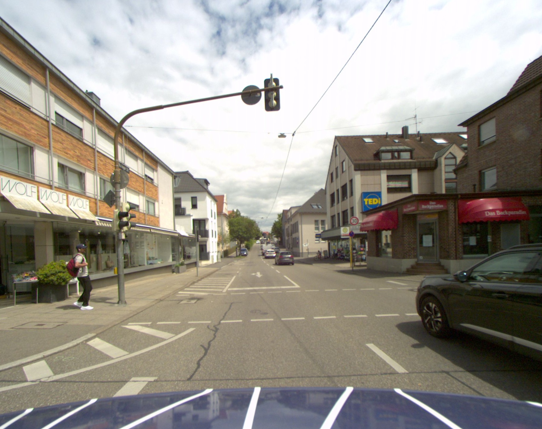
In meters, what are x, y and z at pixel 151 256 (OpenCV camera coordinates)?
(-8.54, 2.99, 18.83)

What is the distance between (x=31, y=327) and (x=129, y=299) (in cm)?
366

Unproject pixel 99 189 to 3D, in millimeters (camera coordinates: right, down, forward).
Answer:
(-9864, -1404, 15597)

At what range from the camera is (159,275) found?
1747 cm

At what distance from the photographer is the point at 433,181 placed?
3061 cm

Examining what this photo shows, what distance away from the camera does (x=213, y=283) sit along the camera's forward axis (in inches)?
569

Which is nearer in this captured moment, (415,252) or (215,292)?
(215,292)

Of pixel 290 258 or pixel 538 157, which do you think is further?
pixel 290 258

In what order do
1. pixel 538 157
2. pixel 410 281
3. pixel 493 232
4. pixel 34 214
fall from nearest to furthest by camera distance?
1. pixel 34 214
2. pixel 410 281
3. pixel 493 232
4. pixel 538 157

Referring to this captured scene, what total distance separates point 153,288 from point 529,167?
20273 mm

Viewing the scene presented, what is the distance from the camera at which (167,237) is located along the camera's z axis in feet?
67.0

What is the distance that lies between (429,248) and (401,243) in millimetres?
3258

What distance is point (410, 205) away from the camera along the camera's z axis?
14649mm

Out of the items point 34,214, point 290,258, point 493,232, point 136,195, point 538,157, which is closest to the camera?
point 34,214

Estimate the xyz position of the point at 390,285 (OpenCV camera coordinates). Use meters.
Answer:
(5.28, 3.17, 12.09)

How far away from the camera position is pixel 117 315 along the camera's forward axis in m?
6.91

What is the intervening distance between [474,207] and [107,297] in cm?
1642

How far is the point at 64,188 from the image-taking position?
12.5 metres

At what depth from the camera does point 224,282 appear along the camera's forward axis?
15.0 metres

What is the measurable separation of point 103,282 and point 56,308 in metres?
3.91

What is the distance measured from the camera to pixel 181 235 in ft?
72.0

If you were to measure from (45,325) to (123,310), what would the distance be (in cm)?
195
